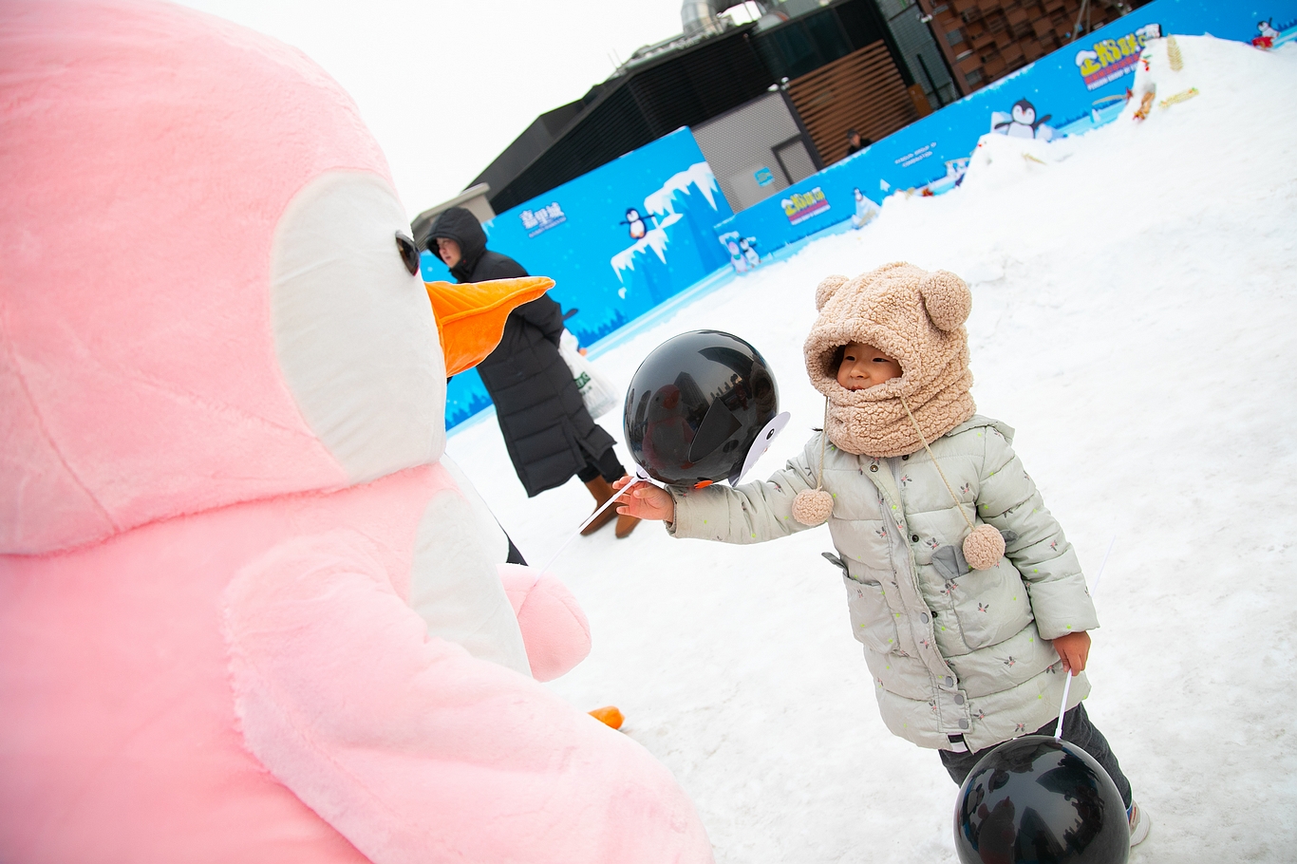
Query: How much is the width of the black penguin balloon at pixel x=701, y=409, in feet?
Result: I'd estimate 0.8 feet.
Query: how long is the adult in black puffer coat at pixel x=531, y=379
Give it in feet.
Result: I'd put the adult in black puffer coat at pixel x=531, y=379 at 4.9 feet.
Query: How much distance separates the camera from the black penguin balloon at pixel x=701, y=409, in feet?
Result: 4.7 feet or so.
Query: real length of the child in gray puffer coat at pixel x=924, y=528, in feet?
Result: I'd put the child in gray puffer coat at pixel x=924, y=528 at 3.7 feet.
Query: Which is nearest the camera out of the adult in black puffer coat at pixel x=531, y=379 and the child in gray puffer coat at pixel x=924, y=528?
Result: the child in gray puffer coat
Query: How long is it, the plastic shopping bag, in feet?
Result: I'd put the plastic shopping bag at 1.2 feet.
